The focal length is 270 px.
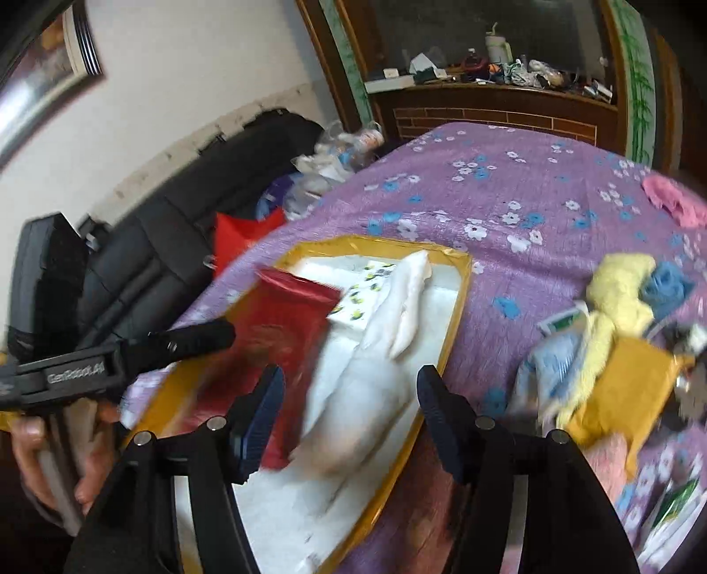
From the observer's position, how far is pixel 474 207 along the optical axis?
30.3 cm

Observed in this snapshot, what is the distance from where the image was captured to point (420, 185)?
37.0 centimetres

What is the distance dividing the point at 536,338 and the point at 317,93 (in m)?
1.837

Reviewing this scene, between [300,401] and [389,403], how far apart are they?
70 mm

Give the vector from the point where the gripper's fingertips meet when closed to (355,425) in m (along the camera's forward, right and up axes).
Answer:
(0.004, 0.001, -0.030)

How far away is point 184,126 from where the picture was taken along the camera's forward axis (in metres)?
0.919

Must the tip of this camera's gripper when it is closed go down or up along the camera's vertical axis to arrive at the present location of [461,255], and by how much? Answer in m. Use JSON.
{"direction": "up", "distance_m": 0.070}

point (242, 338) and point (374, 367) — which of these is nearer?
point (374, 367)

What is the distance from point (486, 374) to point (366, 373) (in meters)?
0.088

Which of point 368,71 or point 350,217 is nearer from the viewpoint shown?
point 350,217

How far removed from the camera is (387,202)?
1.153 ft

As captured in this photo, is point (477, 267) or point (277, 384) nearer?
point (277, 384)

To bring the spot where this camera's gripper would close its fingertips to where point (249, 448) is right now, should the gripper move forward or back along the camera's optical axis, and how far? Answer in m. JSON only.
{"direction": "back", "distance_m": 0.060}

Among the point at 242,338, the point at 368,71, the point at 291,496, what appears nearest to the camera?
the point at 291,496

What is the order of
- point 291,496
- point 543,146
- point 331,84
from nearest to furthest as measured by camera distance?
point 291,496, point 543,146, point 331,84

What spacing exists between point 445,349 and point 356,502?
106 millimetres

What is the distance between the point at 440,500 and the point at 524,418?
0.067m

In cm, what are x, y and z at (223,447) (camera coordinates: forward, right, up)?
(6.7, -3.8, -4.4)

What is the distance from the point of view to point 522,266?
0.698 feet

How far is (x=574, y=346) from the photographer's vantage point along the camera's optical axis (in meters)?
0.101

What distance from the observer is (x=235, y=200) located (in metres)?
1.023

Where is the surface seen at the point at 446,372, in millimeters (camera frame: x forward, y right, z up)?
(176, 67, -50)

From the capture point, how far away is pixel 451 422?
0.077 metres

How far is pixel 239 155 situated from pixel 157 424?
1.168 m

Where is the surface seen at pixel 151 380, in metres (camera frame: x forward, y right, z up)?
(0.245, -0.231, -0.094)

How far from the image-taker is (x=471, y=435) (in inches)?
2.75

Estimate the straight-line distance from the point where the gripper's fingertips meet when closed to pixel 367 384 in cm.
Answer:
2.0
